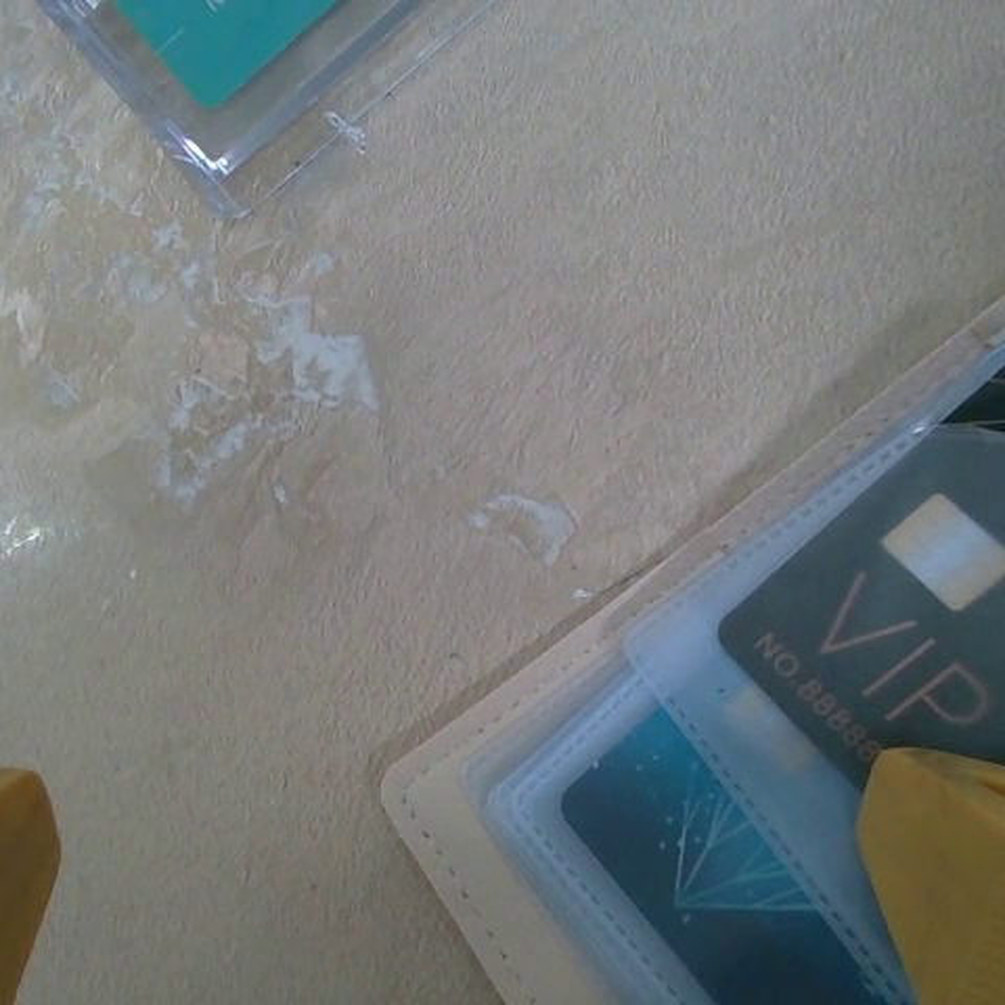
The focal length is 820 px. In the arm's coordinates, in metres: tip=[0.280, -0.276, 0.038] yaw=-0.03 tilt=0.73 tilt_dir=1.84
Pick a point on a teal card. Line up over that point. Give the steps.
Teal card: at (212, 42)
Going straight down, the gripper lands at: (488, 777)
Error right in the picture: about -0.043 m
Error up in the picture: about 0.117 m
Picture right, in the arm's axes = (cos(yaw), sin(yaw)) = (cos(-0.03), sin(-0.03)) = (1.000, -0.030)
Picture up, in the arm's axes = (-sin(yaw), cos(yaw)) = (0.030, 1.000)
Move = error right * picture right + error up * picture up = -0.043 * (1.000, -0.030) + 0.117 * (0.030, 1.000) = (-0.039, 0.118) m
Goal = tip + move = (0.280, -0.276) + (-0.039, 0.118) = (0.241, -0.158) m
Distance to move = sqrt((-0.039)^2 + 0.118^2) = 0.124 m
Lined up already (within 0.02 m)? 0.124 >= 0.02, so no
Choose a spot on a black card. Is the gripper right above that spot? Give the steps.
Black card: at (947, 618)
Going straight down, the gripper lands at: (488, 777)
Error right in the picture: about 0.057 m
Error up in the picture: about 0.020 m
Picture right, in the arm's axes = (cos(yaw), sin(yaw)) = (cos(-0.03), sin(-0.03)) = (1.000, -0.030)
Picture up, in the arm's axes = (-sin(yaw), cos(yaw)) = (0.030, 1.000)
Move = error right * picture right + error up * picture up = 0.057 * (1.000, -0.030) + 0.020 * (0.030, 1.000) = (0.058, 0.018) m
Goal = tip + move = (0.280, -0.276) + (0.058, 0.018) = (0.338, -0.258) m
Distance to move = sqrt(0.058^2 + 0.018^2) = 0.061 m
Lined up (within 0.02 m)? 0.061 >= 0.02, so no
